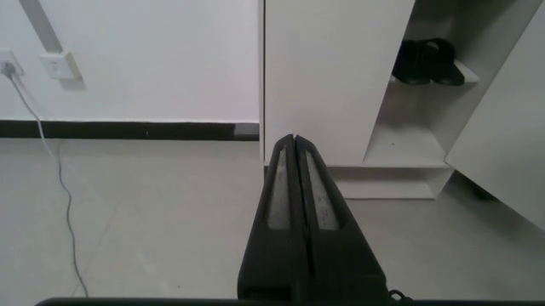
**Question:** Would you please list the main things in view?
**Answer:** Cabinet, dark footwear, wall outlets, cable, gripper, floor

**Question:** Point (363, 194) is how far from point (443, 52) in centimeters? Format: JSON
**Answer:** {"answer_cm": 36}

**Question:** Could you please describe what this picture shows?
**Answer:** A black gripper points across a pale floor towards a white cabinet with an open door and dark footwear on a shelf, with a cable plugged into the wall on the left.

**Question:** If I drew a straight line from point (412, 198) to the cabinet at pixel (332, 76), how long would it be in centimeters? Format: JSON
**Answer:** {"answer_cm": 44}

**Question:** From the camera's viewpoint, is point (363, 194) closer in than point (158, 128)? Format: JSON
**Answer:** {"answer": true}

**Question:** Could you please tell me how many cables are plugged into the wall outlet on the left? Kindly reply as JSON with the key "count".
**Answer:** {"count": 1}

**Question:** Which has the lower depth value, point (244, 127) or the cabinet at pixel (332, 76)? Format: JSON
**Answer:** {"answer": "cabinet at pixel (332, 76)"}

